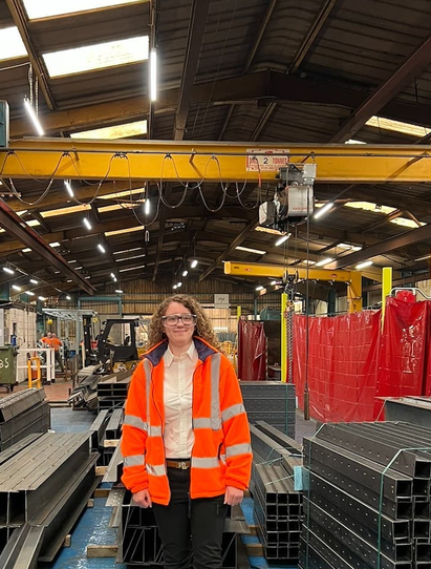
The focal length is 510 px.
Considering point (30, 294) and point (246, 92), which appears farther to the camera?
point (30, 294)

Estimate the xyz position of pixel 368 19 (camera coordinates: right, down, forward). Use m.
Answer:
(2.12, -3.65, 7.93)

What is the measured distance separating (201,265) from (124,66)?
21955 millimetres

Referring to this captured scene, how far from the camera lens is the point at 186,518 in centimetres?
288

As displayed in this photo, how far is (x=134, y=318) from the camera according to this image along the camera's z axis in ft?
45.5

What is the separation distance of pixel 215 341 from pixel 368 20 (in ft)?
21.6

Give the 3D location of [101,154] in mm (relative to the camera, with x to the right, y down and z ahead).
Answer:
(-1604, -1765, 7321)

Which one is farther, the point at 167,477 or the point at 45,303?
the point at 45,303

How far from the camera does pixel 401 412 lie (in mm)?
4993

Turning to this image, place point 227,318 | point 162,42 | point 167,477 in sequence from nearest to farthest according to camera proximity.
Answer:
point 167,477 → point 162,42 → point 227,318

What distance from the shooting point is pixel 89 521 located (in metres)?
5.54

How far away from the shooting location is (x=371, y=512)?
3.02 meters

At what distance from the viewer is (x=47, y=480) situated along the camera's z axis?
179 inches

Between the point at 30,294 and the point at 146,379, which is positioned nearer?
the point at 146,379

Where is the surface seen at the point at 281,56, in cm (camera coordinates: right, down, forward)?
(110, -386, 953)

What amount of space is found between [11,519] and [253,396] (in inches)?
189

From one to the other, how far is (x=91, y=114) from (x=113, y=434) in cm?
570

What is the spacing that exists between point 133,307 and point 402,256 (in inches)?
748

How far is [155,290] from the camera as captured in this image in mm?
35372

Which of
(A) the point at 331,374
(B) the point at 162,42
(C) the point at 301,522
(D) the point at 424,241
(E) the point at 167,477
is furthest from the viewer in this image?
(D) the point at 424,241

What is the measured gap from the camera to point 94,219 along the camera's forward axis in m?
17.1

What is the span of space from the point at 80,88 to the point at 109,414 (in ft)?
19.6

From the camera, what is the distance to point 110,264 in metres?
26.8
